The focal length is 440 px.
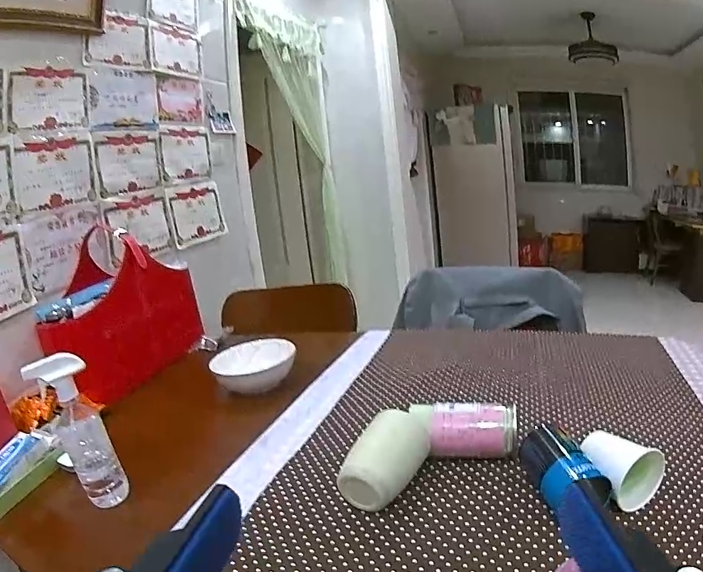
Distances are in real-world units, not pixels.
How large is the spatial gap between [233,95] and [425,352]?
138.8cm

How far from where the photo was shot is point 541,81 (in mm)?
4371

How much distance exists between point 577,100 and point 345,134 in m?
3.391

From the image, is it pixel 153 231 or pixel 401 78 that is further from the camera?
pixel 401 78

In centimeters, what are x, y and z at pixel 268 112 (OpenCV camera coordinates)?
(-50.6, -104.8, 246.2)

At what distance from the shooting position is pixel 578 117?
4354 mm

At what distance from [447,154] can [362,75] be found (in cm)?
162.2

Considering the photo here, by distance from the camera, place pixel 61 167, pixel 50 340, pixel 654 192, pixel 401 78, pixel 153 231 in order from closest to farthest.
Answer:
1. pixel 50 340
2. pixel 61 167
3. pixel 153 231
4. pixel 401 78
5. pixel 654 192

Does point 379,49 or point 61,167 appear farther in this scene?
point 379,49

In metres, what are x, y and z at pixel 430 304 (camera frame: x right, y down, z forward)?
(0.214, 0.049, 1.186)

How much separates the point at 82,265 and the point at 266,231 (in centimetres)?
166.8

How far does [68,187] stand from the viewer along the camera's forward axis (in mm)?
945

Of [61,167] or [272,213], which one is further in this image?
[272,213]

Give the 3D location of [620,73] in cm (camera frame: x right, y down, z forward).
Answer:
(294.8, -264.9, 397.4)

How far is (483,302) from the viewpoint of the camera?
3.740 feet

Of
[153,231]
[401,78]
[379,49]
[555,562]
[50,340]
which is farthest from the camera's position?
[401,78]

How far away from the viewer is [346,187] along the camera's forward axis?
2593 millimetres

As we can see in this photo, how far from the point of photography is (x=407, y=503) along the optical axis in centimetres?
43.4

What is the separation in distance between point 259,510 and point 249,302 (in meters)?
0.896

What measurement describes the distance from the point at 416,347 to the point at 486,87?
15.269 feet

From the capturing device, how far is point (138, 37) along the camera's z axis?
1.129 m

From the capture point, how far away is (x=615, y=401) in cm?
56.2

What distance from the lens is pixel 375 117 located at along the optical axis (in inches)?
97.75
